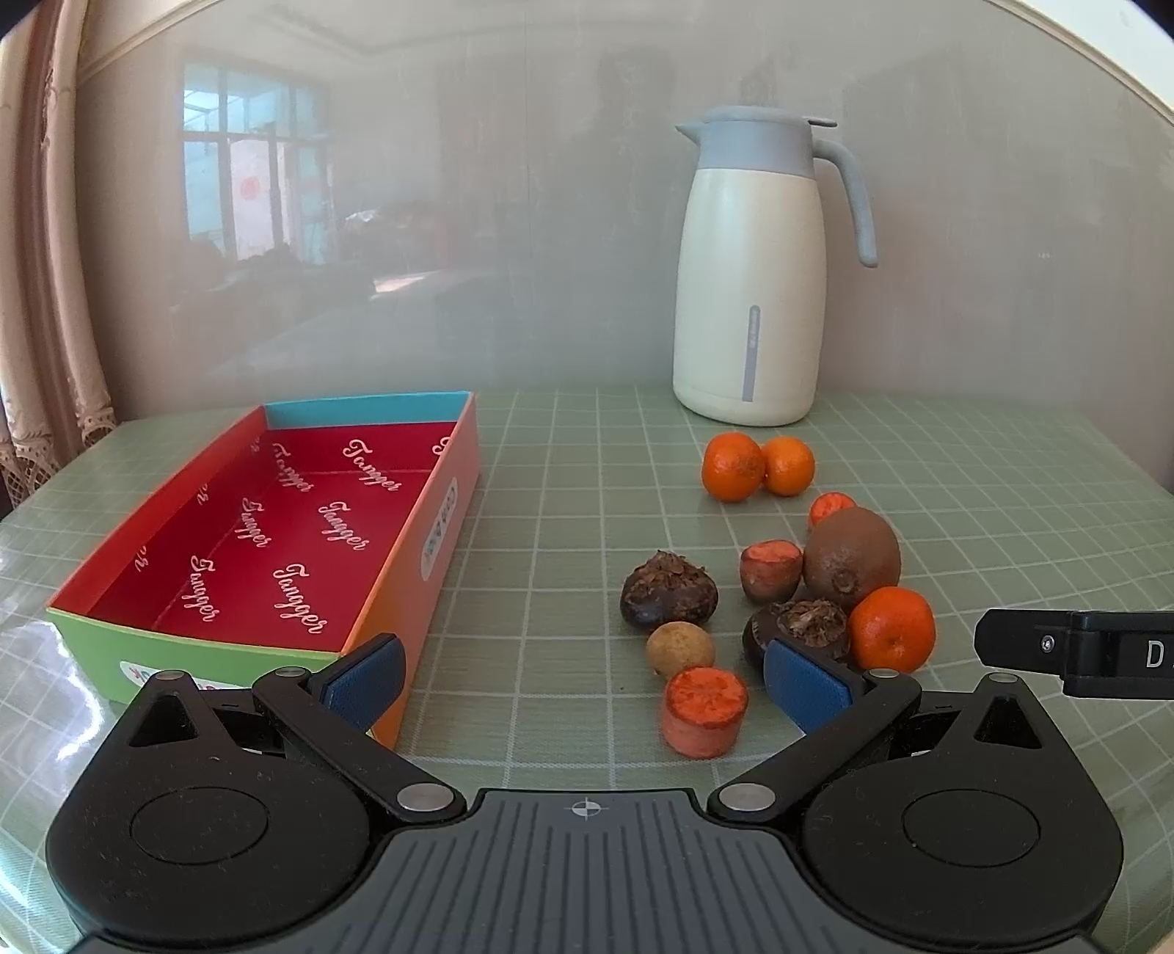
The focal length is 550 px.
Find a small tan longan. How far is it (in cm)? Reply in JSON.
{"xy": [680, 649], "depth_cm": 19.9}
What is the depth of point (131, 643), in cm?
14.8
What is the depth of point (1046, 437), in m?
0.432
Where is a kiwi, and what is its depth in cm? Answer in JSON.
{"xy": [851, 558], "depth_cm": 22.2}
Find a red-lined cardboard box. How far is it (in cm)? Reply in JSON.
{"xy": [242, 514], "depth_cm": 31.9}
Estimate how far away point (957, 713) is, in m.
0.074
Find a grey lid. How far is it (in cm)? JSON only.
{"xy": [756, 143], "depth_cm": 33.0}
